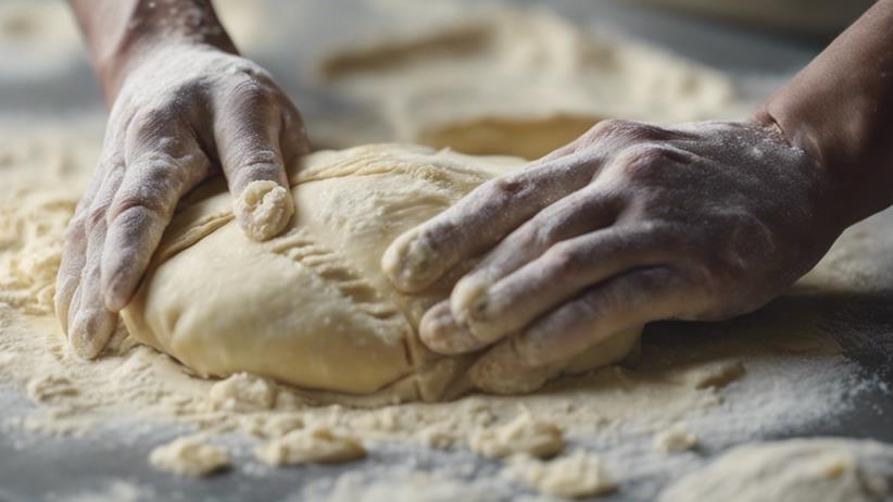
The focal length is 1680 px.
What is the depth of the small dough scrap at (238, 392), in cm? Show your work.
Opposite edges: (209, 389), (278, 396)
Physical size ~ 2.4 cm
Size in the image = sqrt((278 - 209)**2 + (396 - 389)**2) = 69 px
Depth = focal length * physical size / size in the image = 1680 * 2.4 / 69 = 58.4 cm
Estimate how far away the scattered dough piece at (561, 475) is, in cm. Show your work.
Opposite edges: (507, 475), (609, 471)
Physical size ~ 3.3 cm
Size in the image = sqrt((609 - 507)**2 + (475 - 471)**2) = 102 px
Depth = focal length * physical size / size in the image = 1680 * 3.3 / 102 = 54.4 cm
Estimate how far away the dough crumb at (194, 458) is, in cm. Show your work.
Opposite edges: (148, 456), (230, 456)
Physical size ~ 2.7 cm
Size in the image = 230 - 148 = 82 px
Depth = focal length * physical size / size in the image = 1680 * 2.7 / 82 = 55.3 cm
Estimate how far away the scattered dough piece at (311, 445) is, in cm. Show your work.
Opposite edges: (256, 453), (365, 447)
Physical size ~ 3.6 cm
Size in the image = sqrt((365 - 256)**2 + (453 - 447)**2) = 109 px
Depth = focal length * physical size / size in the image = 1680 * 3.6 / 109 = 55.5 cm
